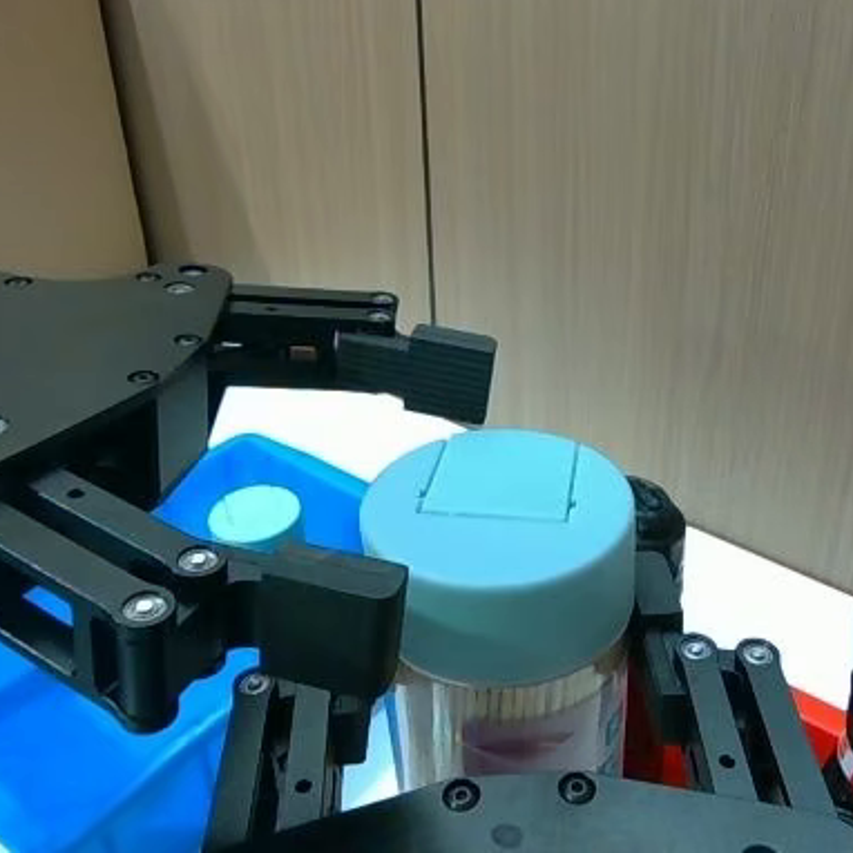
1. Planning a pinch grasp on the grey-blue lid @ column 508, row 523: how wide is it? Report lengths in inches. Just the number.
1.5
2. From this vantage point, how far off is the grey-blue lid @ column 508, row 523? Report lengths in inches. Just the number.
5.4
